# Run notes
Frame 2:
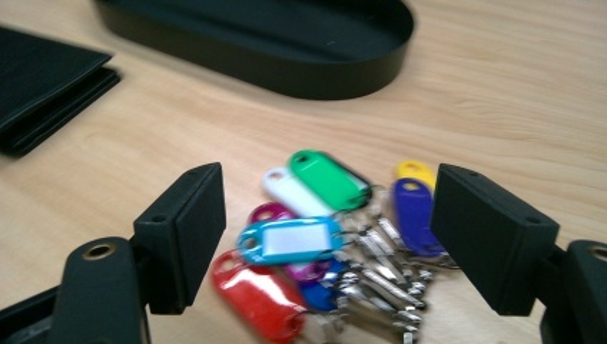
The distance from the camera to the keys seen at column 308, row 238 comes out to 139 millimetres.
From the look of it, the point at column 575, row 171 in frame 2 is 187 millimetres from the camera.
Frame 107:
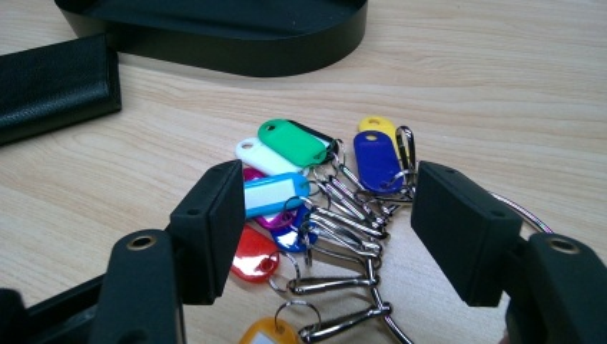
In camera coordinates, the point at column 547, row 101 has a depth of 199 millimetres.
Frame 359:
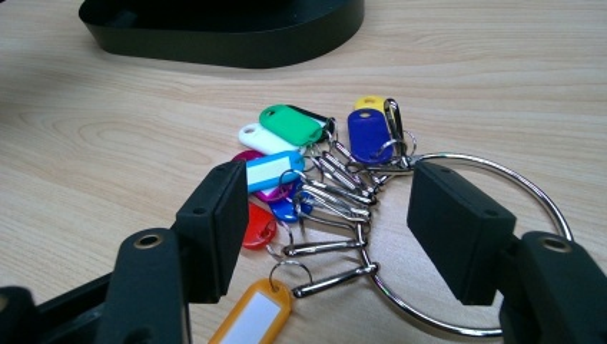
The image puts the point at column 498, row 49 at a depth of 216 millimetres.
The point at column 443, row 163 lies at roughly 164 millimetres from the camera.
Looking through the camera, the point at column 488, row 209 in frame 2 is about 75 millimetres away.
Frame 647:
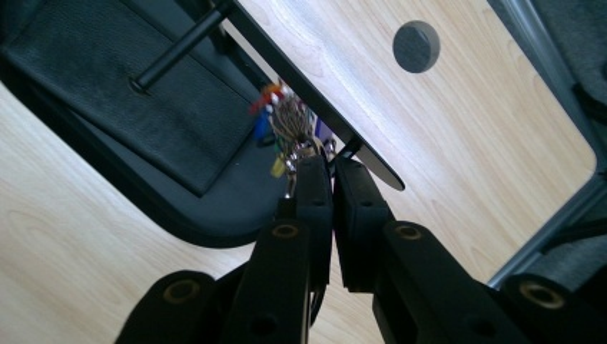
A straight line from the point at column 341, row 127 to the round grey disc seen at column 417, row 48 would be 237 millimetres long.
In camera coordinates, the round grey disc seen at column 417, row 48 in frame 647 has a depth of 306 millimetres.
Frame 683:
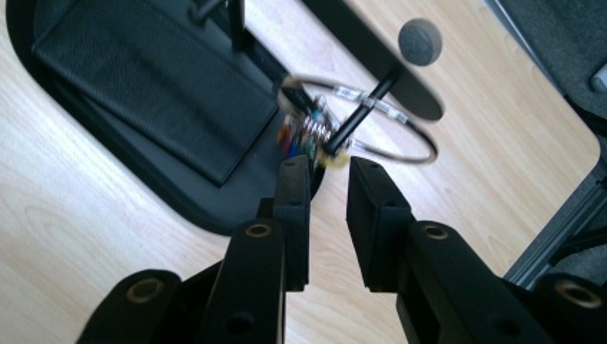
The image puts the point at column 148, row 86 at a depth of 269 millimetres.
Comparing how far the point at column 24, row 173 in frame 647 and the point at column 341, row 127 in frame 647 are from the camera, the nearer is the point at column 341, row 127 in frame 647.
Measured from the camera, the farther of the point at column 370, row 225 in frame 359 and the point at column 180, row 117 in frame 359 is the point at column 180, row 117 in frame 359.
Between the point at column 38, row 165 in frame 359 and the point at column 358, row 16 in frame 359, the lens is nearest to the point at column 38, row 165 in frame 359.
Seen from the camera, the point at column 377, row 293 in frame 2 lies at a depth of 127 millimetres.
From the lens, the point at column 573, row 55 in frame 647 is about 1049 millimetres away.
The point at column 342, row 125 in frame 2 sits 204 millimetres from the camera.
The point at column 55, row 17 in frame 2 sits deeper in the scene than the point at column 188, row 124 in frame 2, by 81 millimetres.
